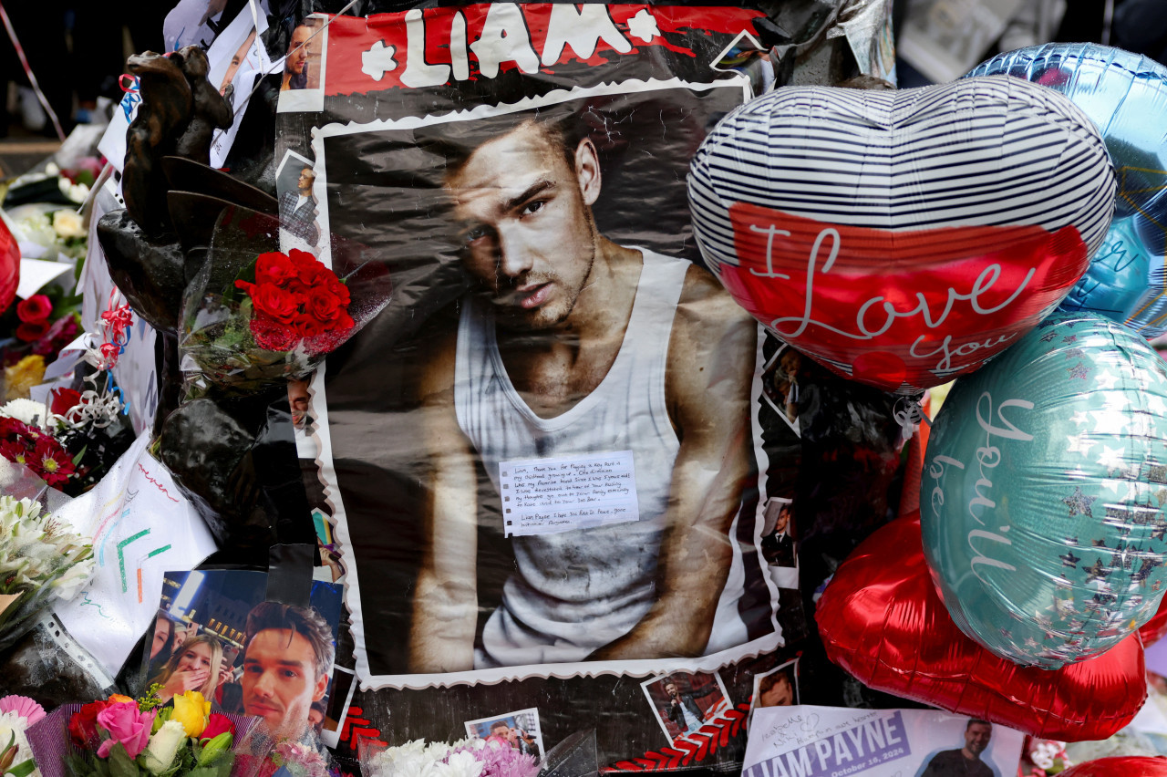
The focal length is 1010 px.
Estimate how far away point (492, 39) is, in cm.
120.8
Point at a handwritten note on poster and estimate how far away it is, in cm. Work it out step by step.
Position in the image: (131, 552)
Edge pixels: (100, 661), (147, 433)
Span in the image = √((147 − 100)² + (661 − 433)²) = 233 px
Actual span ≈ 28.0 cm
Distance from the camera = focal length × actual span ÷ span in the image = 1010 × 28.0 ÷ 233 = 121.4 cm
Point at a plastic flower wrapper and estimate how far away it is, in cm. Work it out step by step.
Position in the image: (270, 308)
Edge pixels: (179, 347), (379, 264)
Span in the image = √((379 − 179)² + (347 − 264)²) = 217 px
Actual span ≈ 24.1 cm
Distance from the camera = focal length × actual span ÷ span in the image = 1010 × 24.1 ÷ 217 = 112.2 cm
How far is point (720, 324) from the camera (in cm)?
119.2
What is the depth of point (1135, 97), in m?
0.989
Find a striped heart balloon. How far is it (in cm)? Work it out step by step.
Position in the image: (903, 220)
Edge pixels: (696, 230), (1112, 209)
Span in the image = √((1112 − 696)² + (230 − 209)²) = 417 px
Actual span ≈ 37.1 cm
Distance from the camera = focal length × actual span ÷ span in the image = 1010 × 37.1 ÷ 417 = 89.9 cm
